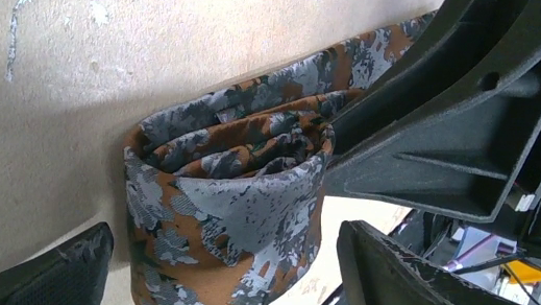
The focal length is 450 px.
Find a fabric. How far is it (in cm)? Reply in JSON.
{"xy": [226, 156], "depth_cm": 15.2}
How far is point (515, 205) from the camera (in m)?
0.198
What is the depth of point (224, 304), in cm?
15.2
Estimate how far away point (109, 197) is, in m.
0.163
